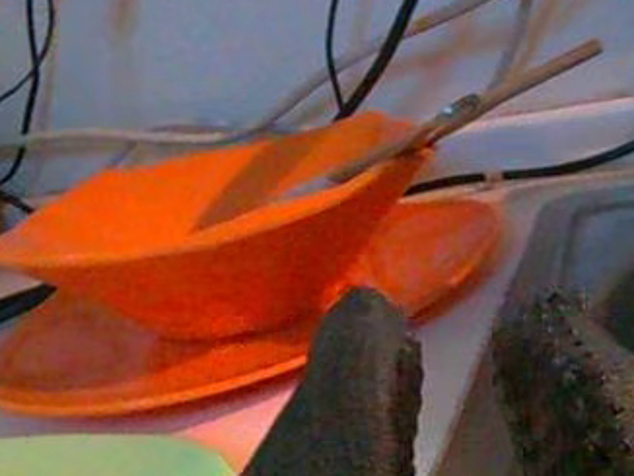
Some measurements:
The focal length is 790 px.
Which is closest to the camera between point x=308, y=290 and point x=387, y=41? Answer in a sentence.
I'd say point x=308, y=290.

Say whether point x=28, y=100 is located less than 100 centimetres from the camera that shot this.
Yes.

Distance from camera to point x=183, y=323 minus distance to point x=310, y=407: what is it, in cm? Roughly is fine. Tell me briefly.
Roughly 22 centimetres farther from the camera.

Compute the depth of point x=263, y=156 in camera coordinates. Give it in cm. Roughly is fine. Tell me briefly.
Around 41 centimetres.

